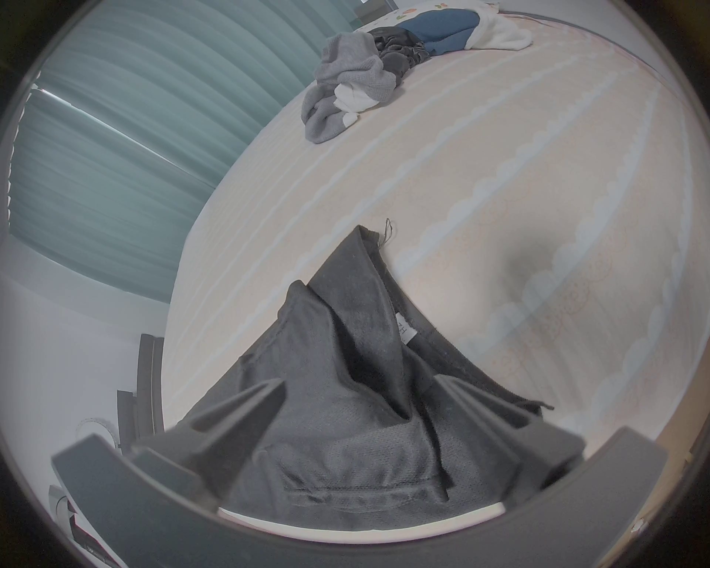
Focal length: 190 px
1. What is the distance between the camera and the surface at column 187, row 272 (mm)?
656 mm.
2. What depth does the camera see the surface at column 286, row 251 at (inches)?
9.1 in.
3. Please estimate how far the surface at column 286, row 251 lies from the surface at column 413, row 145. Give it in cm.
19.3 cm.
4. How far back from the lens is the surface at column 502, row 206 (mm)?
112 mm.
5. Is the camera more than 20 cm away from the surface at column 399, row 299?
Nope.
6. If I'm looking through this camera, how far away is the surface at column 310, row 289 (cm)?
17.7 cm.
